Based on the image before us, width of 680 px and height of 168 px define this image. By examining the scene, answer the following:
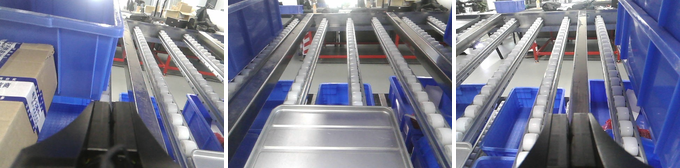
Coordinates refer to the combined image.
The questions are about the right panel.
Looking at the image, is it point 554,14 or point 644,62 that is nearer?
point 644,62

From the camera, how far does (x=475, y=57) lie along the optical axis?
63.6 centimetres

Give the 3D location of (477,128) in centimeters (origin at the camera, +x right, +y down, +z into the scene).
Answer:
(-19.2, 10.8, 37.3)

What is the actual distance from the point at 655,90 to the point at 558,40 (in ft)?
1.74

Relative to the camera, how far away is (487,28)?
2.967 feet

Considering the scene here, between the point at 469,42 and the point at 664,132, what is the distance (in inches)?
30.13

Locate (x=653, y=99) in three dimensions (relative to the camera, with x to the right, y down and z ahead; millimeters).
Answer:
(142, 35, 290)

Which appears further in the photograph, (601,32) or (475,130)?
(601,32)

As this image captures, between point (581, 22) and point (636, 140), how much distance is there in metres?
0.67

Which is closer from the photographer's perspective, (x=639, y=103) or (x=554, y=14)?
(x=639, y=103)

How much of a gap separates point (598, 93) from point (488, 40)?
68.5 cm

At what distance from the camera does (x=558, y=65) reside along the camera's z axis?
0.57 metres

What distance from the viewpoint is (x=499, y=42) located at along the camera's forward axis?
2.682 feet

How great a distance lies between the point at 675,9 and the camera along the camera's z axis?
0.785 ft

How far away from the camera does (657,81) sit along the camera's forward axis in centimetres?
27.5

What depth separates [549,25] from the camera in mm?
1092

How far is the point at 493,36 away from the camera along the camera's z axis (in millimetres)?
795
